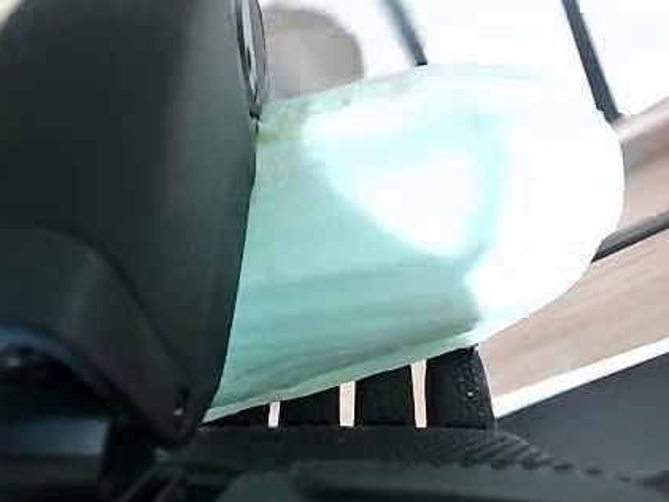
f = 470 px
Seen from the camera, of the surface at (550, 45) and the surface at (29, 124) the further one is the surface at (550, 45).
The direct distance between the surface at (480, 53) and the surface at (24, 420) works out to 9.0 in.
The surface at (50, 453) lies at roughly 1.7 in from the camera.
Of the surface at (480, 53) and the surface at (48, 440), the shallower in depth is the surface at (48, 440).
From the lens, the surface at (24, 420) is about 1.8 in away.
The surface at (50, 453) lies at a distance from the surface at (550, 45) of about 9.6 in.
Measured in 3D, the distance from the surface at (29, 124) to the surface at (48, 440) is 1.2 in.
